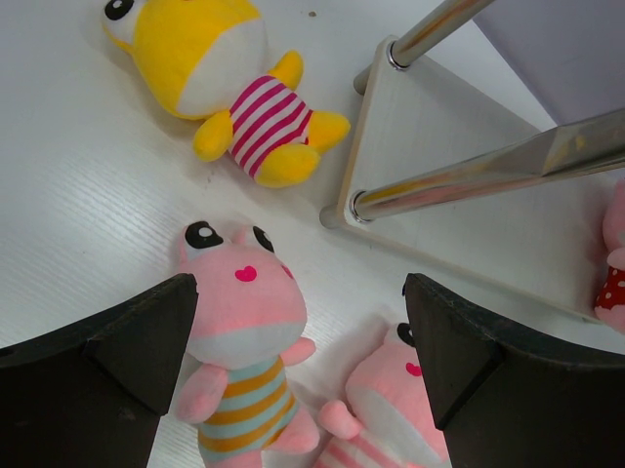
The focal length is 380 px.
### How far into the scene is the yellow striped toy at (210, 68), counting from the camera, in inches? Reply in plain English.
The camera sees the yellow striped toy at (210, 68) at a depth of 11.0 inches.

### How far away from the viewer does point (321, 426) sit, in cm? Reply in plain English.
From where the picture was taken, point (321, 426) is about 36.0 centimeters away.

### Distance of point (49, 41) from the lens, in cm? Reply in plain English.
In this image, the depth of point (49, 41) is roughly 29.9 centimeters.

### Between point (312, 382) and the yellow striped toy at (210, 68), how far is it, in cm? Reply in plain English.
Taking depth into account, the yellow striped toy at (210, 68) and point (312, 382) are 29.2 centimeters apart.

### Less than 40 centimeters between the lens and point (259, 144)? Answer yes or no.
yes

